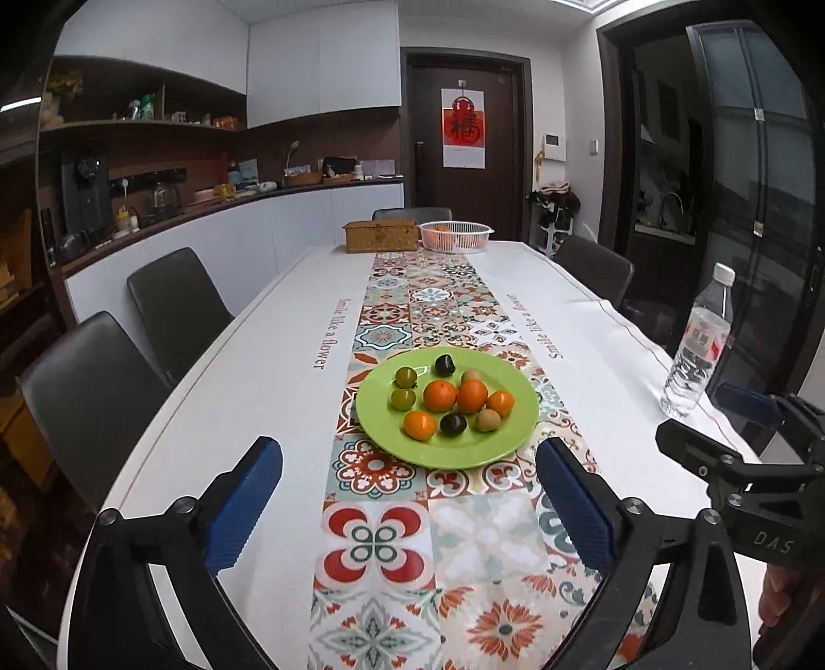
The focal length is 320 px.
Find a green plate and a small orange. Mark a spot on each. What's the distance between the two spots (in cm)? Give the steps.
Green plate: at (382, 422), depth ≈ 34.7 cm
Small orange: at (474, 391), depth ≈ 35.2 cm
Gap across the image ≈ 10.9 cm
Depth gap = 35.2 - 34.7 = 0.5 cm
Straight-line distance = √(gap across the image² + depth gap²) = √(10.9² + 0.5²) = 10.9 cm
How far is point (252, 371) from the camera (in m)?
0.46
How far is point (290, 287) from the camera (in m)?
0.79
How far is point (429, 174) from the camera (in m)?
2.15
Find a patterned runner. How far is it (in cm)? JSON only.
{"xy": [439, 568], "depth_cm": 21.3}
